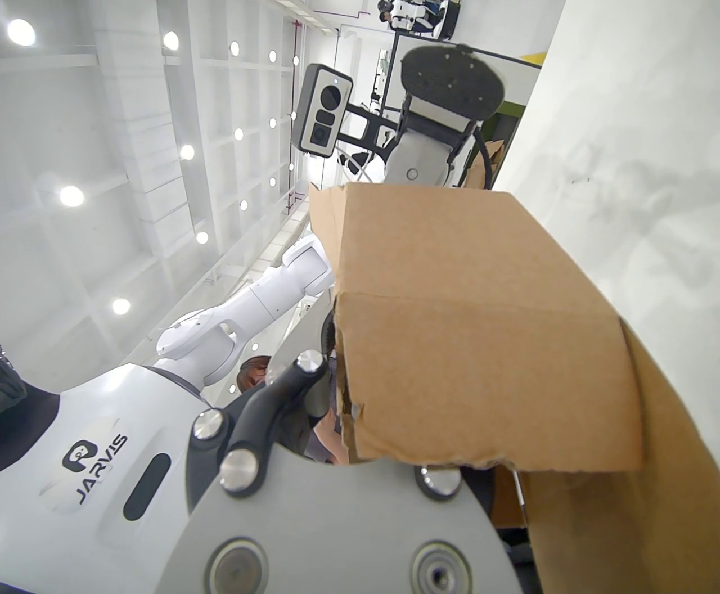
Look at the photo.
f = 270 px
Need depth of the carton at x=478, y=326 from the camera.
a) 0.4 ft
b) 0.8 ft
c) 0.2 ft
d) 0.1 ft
c
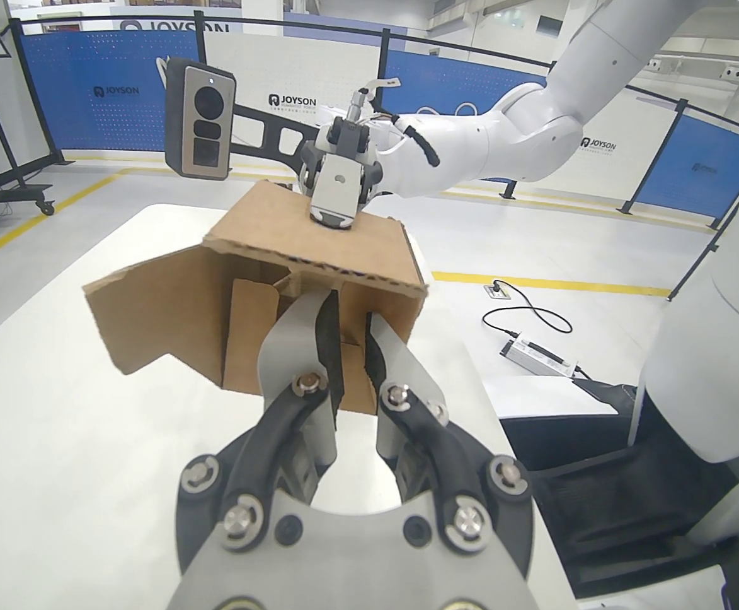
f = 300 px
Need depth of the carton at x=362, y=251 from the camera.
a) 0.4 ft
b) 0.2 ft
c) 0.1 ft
a
